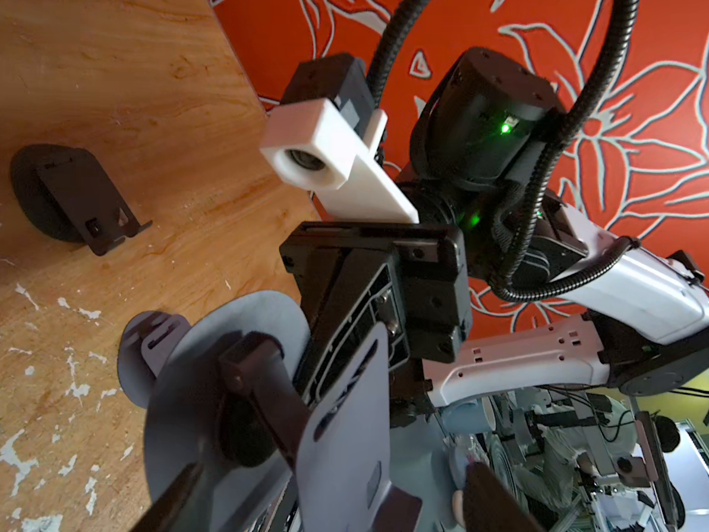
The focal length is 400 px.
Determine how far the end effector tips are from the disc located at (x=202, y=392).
57 millimeters
